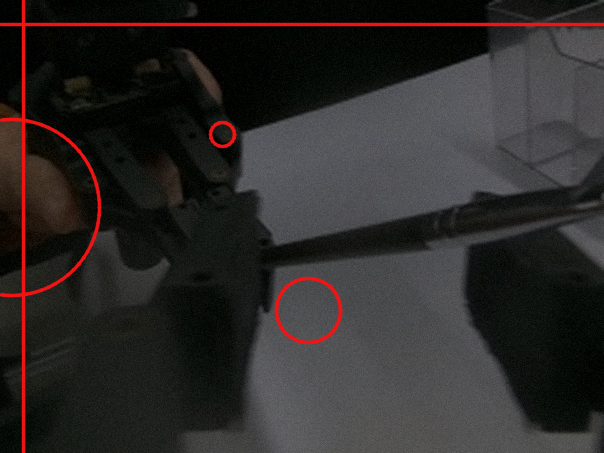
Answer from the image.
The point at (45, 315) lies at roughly 150.8 cm from the camera.
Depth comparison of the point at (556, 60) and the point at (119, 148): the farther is the point at (556, 60).
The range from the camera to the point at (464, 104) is 44.5 cm.
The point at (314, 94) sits 80.4 cm from the camera.
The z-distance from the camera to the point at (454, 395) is 22.5 cm.
